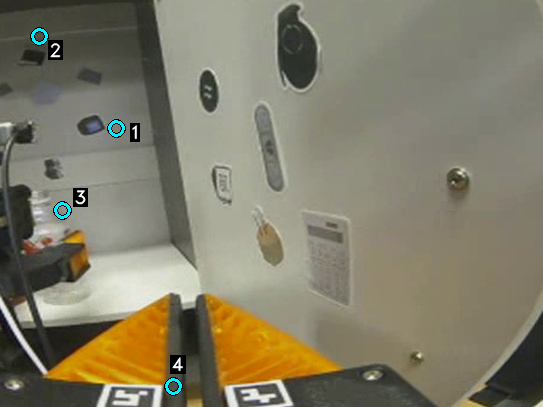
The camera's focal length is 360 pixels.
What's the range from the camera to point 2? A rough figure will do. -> 518 mm or so.
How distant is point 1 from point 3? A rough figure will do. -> ~228 mm
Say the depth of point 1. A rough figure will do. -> About 675 mm.
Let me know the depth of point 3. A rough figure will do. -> Depth: 650 mm.
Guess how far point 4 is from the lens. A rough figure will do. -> 81 mm, roughly.
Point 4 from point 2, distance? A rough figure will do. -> The distance is about 741 mm.
